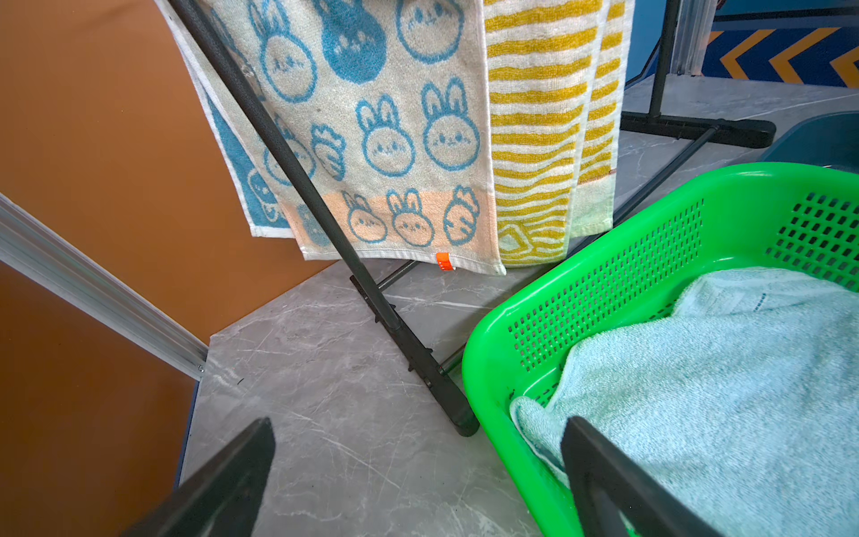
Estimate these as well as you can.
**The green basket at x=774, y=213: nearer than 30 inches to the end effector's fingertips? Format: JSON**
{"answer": true}

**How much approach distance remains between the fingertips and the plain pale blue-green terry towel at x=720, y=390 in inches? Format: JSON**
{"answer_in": 3.9}

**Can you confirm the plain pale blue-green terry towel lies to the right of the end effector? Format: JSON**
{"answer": true}

